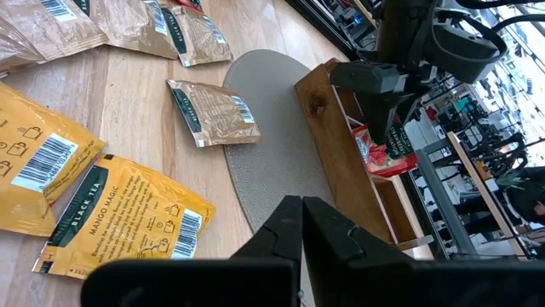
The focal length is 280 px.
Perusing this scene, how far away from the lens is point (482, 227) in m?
2.58

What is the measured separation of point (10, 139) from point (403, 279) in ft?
0.51

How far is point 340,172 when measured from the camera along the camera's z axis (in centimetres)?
32.0

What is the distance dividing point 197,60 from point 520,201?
9.870 feet

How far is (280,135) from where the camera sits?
0.975ft

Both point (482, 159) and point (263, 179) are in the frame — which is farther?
point (482, 159)

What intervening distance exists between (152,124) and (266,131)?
12.2cm

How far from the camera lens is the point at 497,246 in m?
2.38

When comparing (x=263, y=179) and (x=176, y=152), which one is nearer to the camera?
(x=176, y=152)

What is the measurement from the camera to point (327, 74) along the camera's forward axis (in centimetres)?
34.4

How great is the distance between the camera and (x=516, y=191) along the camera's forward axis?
2313mm

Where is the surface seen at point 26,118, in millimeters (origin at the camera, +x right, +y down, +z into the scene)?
(-113, -17, 125)

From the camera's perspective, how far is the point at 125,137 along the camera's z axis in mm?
167

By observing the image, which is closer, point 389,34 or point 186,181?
point 186,181

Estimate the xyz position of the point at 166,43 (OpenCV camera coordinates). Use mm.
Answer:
(-86, -89, 218)

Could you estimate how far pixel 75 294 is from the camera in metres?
0.12

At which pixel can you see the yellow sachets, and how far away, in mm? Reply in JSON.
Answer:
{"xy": [119, 217], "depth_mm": 136}

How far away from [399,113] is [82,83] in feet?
1.02
